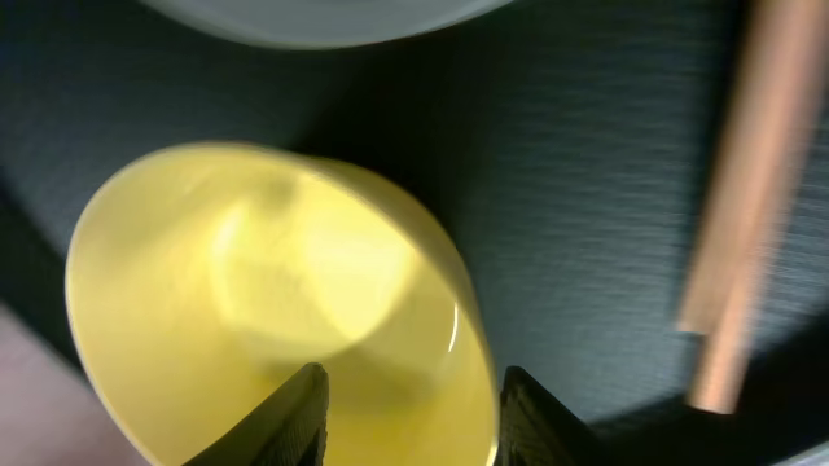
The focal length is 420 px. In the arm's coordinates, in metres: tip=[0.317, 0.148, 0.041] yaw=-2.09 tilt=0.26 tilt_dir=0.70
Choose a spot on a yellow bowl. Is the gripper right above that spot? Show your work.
Yellow bowl: pixel (261, 264)
Spot straight below the gripper: (442, 301)
Error right in the image ≈ -0.062 m
Error up in the image ≈ 0.007 m
Image right, in the arm's axes = (cos(yaw), sin(yaw)) = (cos(-2.09), sin(-2.09)) = (-0.496, -0.868)
Image up, in the arm's axes = (-sin(yaw), cos(yaw)) = (0.868, -0.496)
Move = error right · image right + error up · image up = -0.062 · (-0.496, -0.868) + 0.007 · (0.868, -0.496) = (0.037, 0.050) m
Goal = tip + move = (0.317, 0.148) + (0.037, 0.050) = (0.354, 0.198) m
Distance to move = √(0.037² + 0.050²) = 0.062 m
Lined up (within 0.02 m)? 0.062 ≥ 0.02, so no
